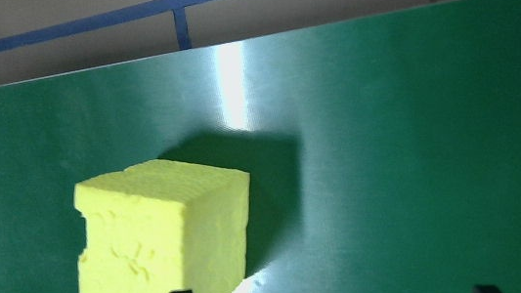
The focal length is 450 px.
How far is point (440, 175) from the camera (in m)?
0.203
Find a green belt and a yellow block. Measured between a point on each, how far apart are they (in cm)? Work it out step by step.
Green belt: pixel (391, 162), depth ≈ 20.9 cm
Yellow block: pixel (162, 245), depth ≈ 19.1 cm
Gap across the image ≈ 10.6 cm
Depth gap = 20.9 − 19.1 = 1.8 cm
Total distance = √(gap across the image² + depth gap²) = √(10.6² + 1.8²) = 10.8 cm
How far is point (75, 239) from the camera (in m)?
0.288
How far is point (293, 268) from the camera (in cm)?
23.6
